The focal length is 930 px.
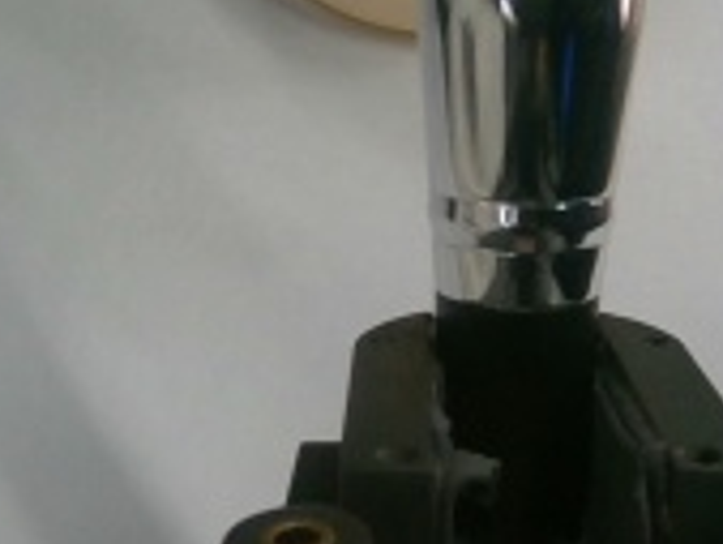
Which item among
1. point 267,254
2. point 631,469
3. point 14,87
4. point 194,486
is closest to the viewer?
point 631,469

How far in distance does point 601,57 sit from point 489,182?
0.013 metres

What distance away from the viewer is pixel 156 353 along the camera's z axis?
208mm

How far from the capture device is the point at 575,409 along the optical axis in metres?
0.083

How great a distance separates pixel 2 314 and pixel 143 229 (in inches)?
1.55

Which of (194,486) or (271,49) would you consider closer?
(194,486)

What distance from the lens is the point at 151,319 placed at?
213 millimetres

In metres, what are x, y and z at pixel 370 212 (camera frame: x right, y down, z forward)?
(0.003, -0.015, 0.246)

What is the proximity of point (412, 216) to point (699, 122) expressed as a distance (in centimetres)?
11.1

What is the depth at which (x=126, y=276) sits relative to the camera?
0.721 feet

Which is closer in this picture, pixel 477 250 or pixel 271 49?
pixel 477 250

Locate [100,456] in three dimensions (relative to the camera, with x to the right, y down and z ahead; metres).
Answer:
(-0.052, 0.037, 0.189)

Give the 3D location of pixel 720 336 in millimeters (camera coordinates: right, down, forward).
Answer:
(94, 17, 237)

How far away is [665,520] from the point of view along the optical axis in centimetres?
6.9

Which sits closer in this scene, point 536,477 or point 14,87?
point 536,477

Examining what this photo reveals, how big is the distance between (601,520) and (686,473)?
1.5cm

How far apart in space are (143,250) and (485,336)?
0.159 metres

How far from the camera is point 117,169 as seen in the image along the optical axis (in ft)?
0.793

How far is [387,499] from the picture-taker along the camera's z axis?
0.068 metres

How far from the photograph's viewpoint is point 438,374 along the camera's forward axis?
0.083 m

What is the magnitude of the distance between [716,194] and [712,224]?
14 mm

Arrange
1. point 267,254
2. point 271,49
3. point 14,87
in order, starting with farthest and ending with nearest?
point 271,49, point 14,87, point 267,254

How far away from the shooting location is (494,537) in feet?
0.280
